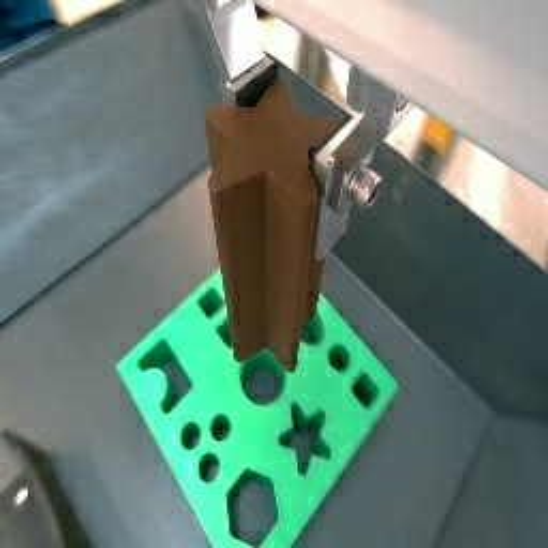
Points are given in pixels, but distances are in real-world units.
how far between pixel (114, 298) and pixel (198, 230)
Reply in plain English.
Roughly 14.7 cm in a straight line.
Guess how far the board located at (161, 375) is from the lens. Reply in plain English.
I'd say 38.4 cm.
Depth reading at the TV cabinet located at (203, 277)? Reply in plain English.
No TV cabinet in view, so I can't say.
